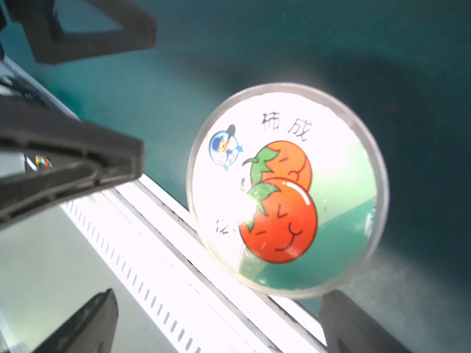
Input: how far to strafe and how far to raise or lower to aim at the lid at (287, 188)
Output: Right: 3.1 centimetres, up: 3.9 centimetres
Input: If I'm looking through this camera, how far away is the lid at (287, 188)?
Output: Around 9.9 centimetres
